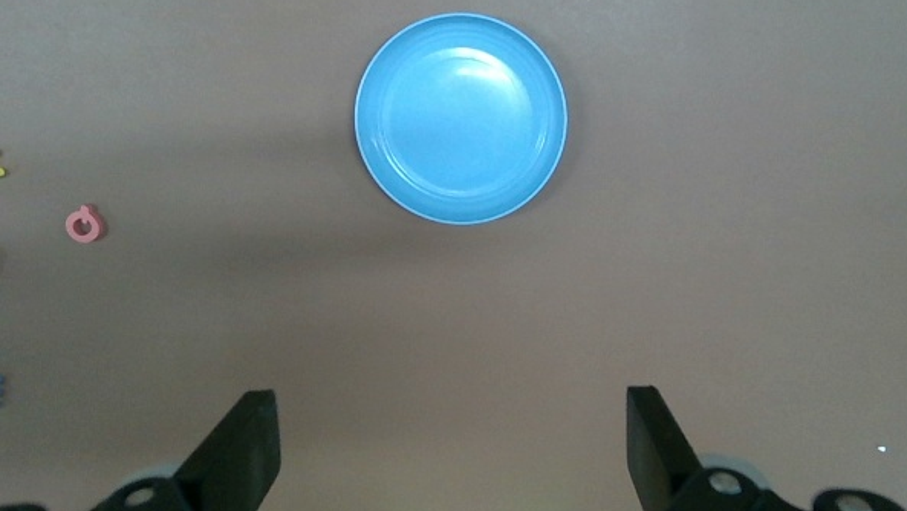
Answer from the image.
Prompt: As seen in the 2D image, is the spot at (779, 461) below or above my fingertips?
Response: The spot at (779, 461) appears below the fingertips in the 2D image.

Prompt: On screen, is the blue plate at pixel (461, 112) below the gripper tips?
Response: No.

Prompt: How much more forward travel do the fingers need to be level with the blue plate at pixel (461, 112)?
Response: Looks like 417 millimeters.

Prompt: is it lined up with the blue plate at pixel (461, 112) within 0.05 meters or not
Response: No

